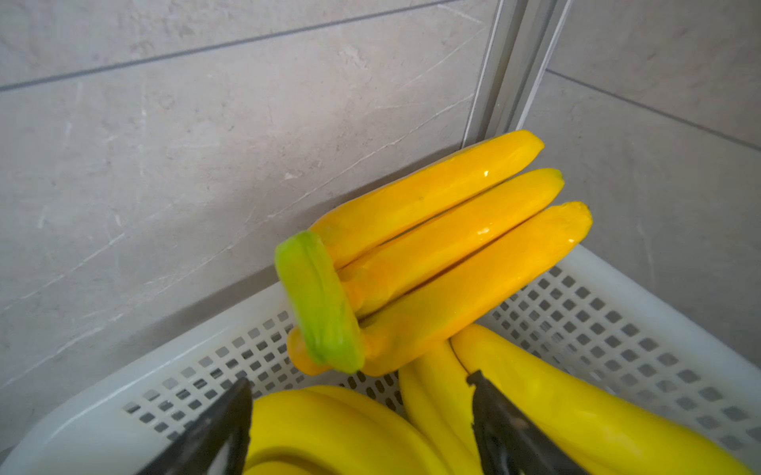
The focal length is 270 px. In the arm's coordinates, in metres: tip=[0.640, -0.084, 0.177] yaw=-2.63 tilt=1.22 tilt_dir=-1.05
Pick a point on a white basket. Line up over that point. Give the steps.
White basket: pixel (618, 304)
Spot straight below the gripper: (371, 430)
Offset right in the image: about 0.167 m
Offset up in the image: about 0.065 m
Image right, in the arm's axes = (cos(yaw), sin(yaw)) = (cos(-2.63), sin(-2.63)) = (-0.872, -0.490)
Image up, in the arm's axes = (-sin(yaw), cos(yaw)) = (0.490, -0.872)
Move = offset right * image right + offset up * image up = 0.167 * (-0.872, -0.490) + 0.065 * (0.490, -0.872) = (-0.114, -0.139) m
Goal = tip + move = (0.640, -0.084) + (-0.114, -0.139) = (0.526, -0.223) m
Length of the move = sqrt((-0.114)^2 + (-0.139)^2) = 0.180 m
Lined up before moving (within 0.02 m)? 0.180 >= 0.02, so no
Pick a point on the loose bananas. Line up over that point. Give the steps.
Loose bananas: pixel (329, 428)
Spot straight below the gripper: (371, 430)
Offset right in the image: about -0.023 m
Offset up in the image: about 0.000 m
Image right, in the arm's axes = (cos(yaw), sin(yaw)) = (cos(-2.63), sin(-2.63)) = (-0.872, -0.490)
Image up, in the arm's axes = (-sin(yaw), cos(yaw)) = (0.490, -0.872)
Move = offset right * image right + offset up * image up = -0.023 * (-0.872, -0.490) + 0.000 * (0.490, -0.872) = (0.020, 0.011) m
Goal = tip + move = (0.640, -0.084) + (0.020, 0.011) = (0.660, -0.073) m
Length of the move = sqrt(0.020^2 + 0.011^2) = 0.023 m
Lined up before moving (within 0.02 m)? 0.023 >= 0.02, so no
